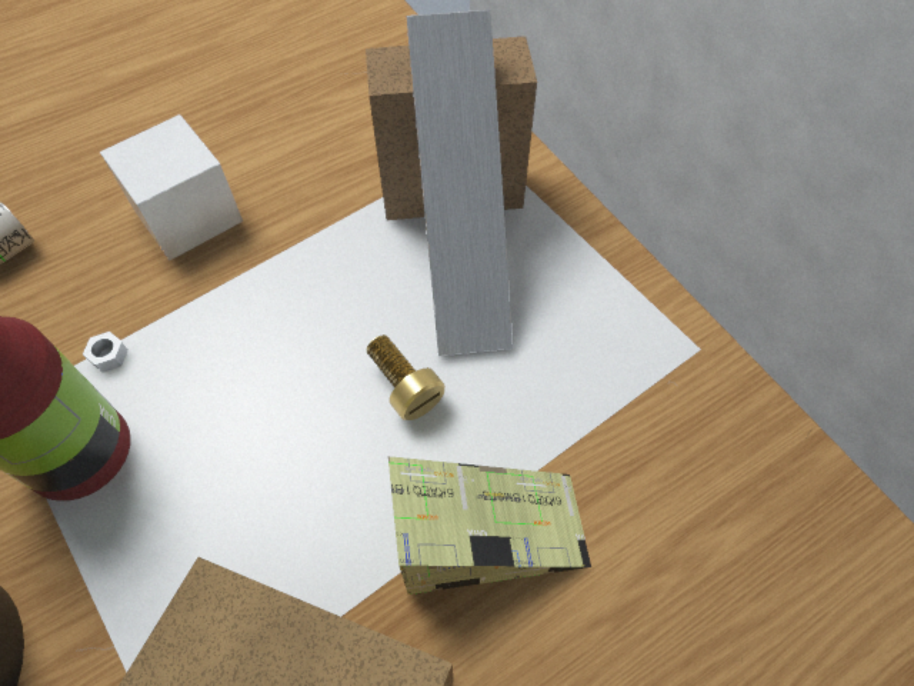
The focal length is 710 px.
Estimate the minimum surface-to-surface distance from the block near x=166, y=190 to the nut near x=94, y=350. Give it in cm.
~6 centimetres
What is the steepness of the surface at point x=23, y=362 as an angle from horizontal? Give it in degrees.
~59°
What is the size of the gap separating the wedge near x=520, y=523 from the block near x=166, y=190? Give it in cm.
~22 centimetres
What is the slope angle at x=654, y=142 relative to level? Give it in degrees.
~90°
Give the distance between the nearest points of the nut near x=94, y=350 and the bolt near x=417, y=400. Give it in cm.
~14 centimetres
